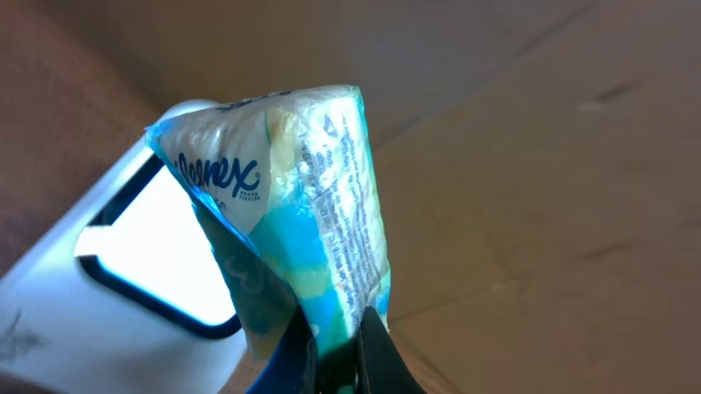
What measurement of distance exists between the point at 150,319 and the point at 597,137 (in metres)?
0.228

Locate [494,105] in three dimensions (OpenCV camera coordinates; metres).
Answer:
(0.080, -0.049, 0.193)

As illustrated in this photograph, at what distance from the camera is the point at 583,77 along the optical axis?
0.566 ft

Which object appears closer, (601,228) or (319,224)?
(319,224)

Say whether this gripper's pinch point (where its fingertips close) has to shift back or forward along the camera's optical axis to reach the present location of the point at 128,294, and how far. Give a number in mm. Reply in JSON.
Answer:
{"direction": "forward", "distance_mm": 37}

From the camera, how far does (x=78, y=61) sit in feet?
0.751

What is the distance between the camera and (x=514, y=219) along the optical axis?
23.1 centimetres

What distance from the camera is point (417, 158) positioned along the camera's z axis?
0.225m

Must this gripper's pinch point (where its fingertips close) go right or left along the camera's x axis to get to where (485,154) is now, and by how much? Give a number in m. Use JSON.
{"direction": "right", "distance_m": 0.082}

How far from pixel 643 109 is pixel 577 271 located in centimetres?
11.8

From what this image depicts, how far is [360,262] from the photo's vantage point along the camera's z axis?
0.084m

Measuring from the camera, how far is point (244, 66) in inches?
8.74

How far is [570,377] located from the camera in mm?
311

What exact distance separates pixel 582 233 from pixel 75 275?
0.866 feet

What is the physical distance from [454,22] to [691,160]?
0.464 ft

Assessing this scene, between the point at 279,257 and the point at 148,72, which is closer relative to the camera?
the point at 279,257

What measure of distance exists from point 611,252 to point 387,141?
161 millimetres

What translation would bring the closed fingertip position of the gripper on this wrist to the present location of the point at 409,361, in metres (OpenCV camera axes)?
(0.056, 0.115, 0.224)

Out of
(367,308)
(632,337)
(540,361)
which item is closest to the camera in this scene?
(367,308)

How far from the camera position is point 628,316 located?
0.253 metres

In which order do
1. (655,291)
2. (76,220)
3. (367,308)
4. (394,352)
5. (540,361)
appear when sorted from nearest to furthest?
1. (394,352)
2. (367,308)
3. (76,220)
4. (655,291)
5. (540,361)

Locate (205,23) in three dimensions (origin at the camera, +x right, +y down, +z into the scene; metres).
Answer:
(-0.086, -0.104, 0.213)

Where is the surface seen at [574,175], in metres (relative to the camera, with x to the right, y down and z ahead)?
(0.131, -0.011, 0.203)

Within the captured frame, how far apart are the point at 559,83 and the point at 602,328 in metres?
0.201

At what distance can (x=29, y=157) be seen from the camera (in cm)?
18.6

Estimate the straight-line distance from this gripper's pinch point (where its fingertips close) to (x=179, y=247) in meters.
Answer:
0.086

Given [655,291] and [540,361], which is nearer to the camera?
[655,291]
